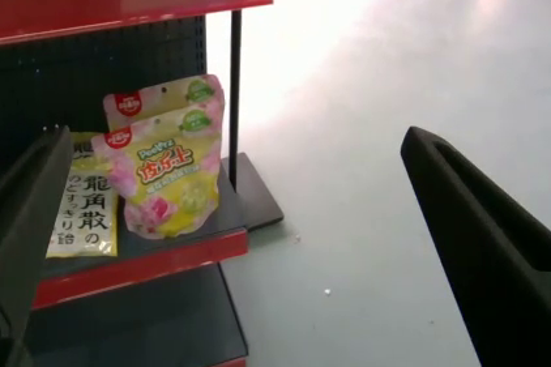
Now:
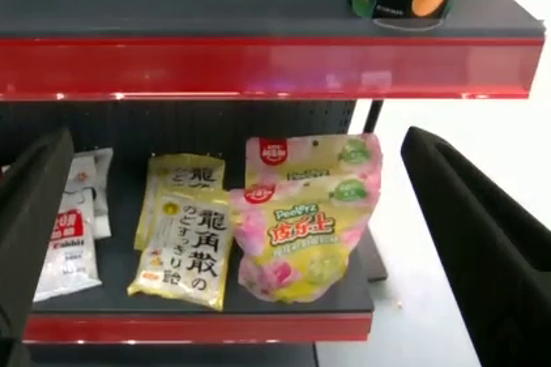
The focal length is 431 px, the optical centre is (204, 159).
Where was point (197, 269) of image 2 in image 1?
[88, 226]
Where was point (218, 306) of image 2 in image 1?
[113, 253]
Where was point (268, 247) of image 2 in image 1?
[140, 186]
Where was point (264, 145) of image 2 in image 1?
[119, 99]
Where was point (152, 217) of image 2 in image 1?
hidden
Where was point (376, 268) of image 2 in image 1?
[272, 210]
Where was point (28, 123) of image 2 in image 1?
out of view
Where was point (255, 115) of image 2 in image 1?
[120, 84]
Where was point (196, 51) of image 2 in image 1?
[3, 0]
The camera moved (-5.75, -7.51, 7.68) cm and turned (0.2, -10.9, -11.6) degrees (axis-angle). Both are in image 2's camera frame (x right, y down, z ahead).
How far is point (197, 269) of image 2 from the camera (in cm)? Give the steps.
In image 1: (88, 226)
Lens distortion: small
Corrected for the turn = (88, 226) rotated by (-0.2, 10.9, 11.6) degrees = (161, 209)
Shift in y = 209 − 269 = -60 px
Pixels from centre = 209 − 159 = 50 px
Depth = (focal length × move down − pixels from centre × move ahead) ÷ shift = (431 × (-7.51) − 50 × 7.68) ÷ (-60) = (-3236.81 − 384) ÷ (-60) = -3620.81 ÷ (-60) = 60.3 cm
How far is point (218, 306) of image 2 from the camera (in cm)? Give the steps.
In image 1: (113, 253)
Lens distortion: small
Corrected for the turn = (113, 253) rotated by (-0.2, 10.9, 11.6) degrees = (179, 241)
Shift in y = 241 − 306 = -65 px
Pixels from centre = 241 − 159 = 82 px
Depth = (focal length × move down − pixels from centre × move ahead) ÷ shift = (431 × (-7.51) − 82 × 7.68) ÷ (-65) = (-3236.81 − 629.76) ÷ (-65) = -3866.57 ÷ (-65) = 59.5 cm
